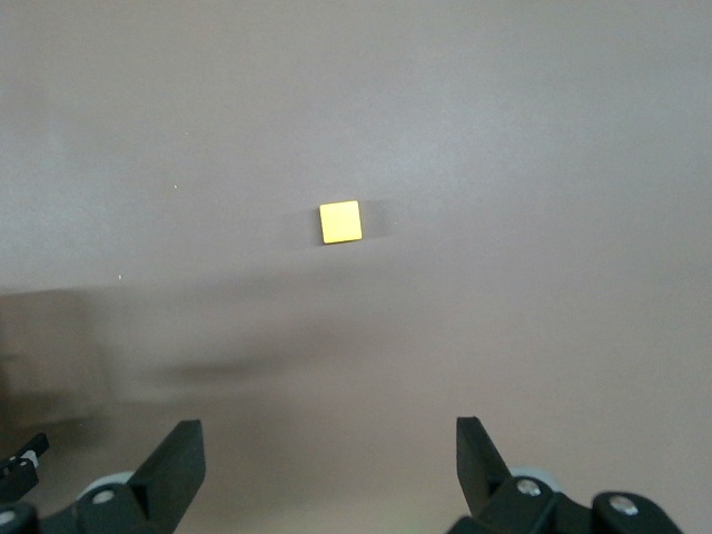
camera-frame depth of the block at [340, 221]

57.2 cm

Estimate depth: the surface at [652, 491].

67.0 cm

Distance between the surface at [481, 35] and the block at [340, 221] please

31.4 cm

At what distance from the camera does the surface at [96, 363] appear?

64.0 cm

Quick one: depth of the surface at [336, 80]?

58.2 cm

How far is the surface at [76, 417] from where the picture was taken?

65.2 cm

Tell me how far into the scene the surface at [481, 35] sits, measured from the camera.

57.4 cm

